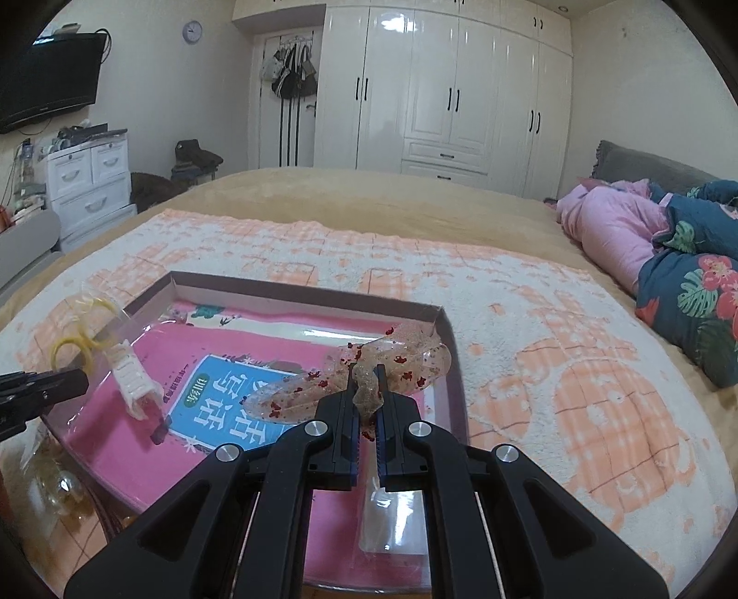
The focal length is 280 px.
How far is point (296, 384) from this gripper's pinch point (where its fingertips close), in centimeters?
3.9

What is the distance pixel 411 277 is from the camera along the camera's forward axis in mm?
362

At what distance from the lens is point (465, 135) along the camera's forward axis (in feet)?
6.817

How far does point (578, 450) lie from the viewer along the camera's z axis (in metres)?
0.156

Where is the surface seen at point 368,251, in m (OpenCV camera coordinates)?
(0.003, -0.077, 0.421)

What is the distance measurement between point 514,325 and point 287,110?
3279 mm

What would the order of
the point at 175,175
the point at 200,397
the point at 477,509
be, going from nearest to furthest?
the point at 477,509
the point at 200,397
the point at 175,175

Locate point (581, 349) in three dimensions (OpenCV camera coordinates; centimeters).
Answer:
(25.5, 5.5, 26.1)

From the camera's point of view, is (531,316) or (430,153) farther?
(430,153)

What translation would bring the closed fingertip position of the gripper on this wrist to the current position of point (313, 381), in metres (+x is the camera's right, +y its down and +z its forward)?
(-0.028, 0.003, 0.008)

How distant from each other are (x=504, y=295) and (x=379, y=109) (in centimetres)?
239.3

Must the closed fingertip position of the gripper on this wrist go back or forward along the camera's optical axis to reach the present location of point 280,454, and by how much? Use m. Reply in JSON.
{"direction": "back", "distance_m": 0.063}

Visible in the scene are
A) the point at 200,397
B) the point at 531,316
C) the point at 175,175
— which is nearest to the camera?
the point at 200,397

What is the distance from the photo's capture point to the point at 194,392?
0.185 metres

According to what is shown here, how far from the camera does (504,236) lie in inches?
24.88

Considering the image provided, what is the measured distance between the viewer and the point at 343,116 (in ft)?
6.937

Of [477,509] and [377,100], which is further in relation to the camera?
[377,100]

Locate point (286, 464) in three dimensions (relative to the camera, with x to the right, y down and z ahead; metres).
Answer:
(-0.020, 0.041, 0.062)

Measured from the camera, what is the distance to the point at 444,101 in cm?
193.6

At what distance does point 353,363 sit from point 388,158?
2.531 metres

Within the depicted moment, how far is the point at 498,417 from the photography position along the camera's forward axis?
0.628ft

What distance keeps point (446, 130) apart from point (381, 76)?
0.755 m

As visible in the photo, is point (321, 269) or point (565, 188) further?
point (565, 188)

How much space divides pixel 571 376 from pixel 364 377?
0.241m

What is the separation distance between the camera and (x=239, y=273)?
0.347 m

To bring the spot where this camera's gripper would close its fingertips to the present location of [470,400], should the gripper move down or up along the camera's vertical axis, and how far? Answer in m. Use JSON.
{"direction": "down", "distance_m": 0.042}

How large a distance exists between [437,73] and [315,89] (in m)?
1.286
